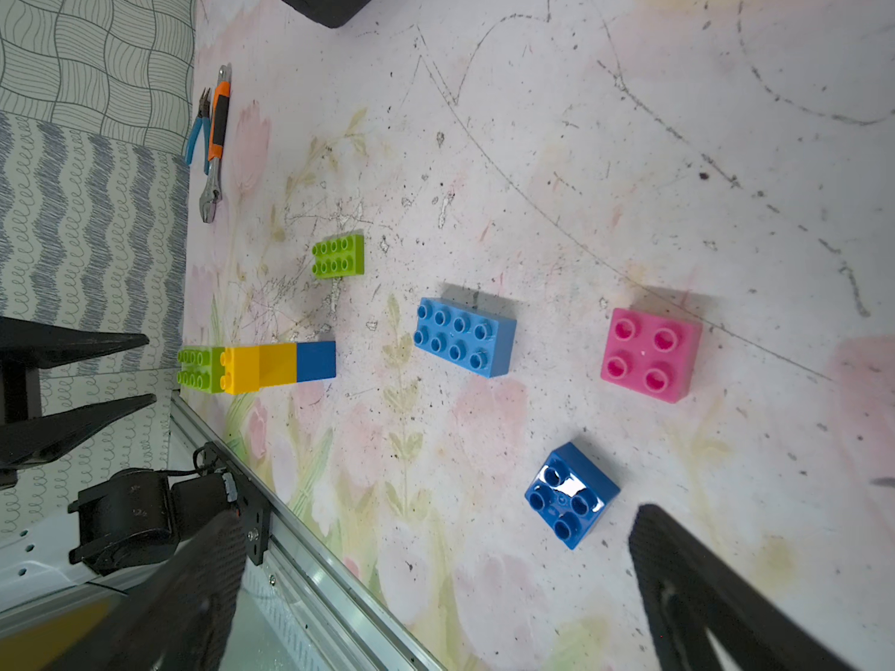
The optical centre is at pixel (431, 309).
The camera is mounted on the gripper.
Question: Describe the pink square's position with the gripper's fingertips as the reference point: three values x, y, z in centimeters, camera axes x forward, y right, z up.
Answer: 7.7, 9.3, 3.3

